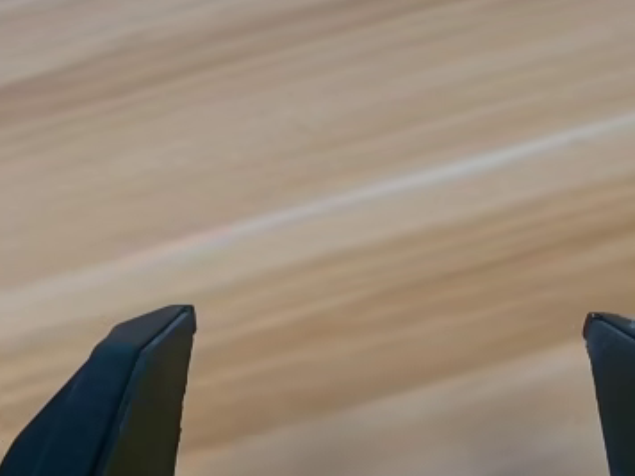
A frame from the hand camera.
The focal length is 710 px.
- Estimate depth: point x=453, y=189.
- 239 millimeters.
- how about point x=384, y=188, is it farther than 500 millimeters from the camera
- No.
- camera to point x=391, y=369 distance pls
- 206 millimeters.
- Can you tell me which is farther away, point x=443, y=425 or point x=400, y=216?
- Point x=400, y=216.
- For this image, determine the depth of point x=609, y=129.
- 243 millimeters.
